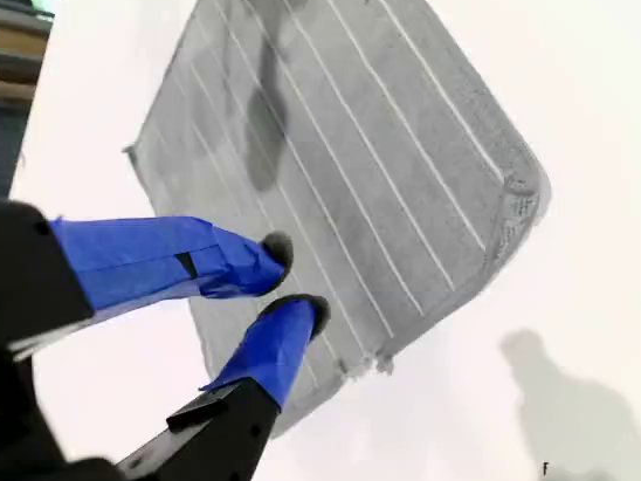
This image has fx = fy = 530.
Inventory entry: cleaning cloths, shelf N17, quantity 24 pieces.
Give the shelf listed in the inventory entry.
The cleaning cloths are listed on shelf N17.

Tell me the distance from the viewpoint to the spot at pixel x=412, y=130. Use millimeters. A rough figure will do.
256

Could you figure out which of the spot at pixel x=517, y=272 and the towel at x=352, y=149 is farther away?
towel at x=352, y=149

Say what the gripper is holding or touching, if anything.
The gripper doesn't appear to be holding anything.

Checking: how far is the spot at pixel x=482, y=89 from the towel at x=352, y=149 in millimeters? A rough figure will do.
78

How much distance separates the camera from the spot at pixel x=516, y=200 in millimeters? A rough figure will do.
218

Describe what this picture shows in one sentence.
A gripper with blue-wrapped fingers is positioned over a grey striped cloth lying on a white surface.

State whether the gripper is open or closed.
Slightly open

